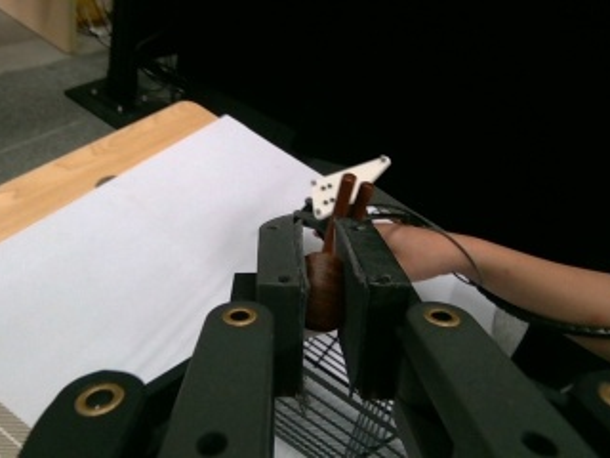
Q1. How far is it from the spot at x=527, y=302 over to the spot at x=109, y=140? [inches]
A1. 22.2

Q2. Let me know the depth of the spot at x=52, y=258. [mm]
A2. 395

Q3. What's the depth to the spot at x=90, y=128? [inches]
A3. 60.6

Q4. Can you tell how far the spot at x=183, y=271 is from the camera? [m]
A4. 0.443

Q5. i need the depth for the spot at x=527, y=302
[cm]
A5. 45.5

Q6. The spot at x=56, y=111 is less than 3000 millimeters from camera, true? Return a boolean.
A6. True

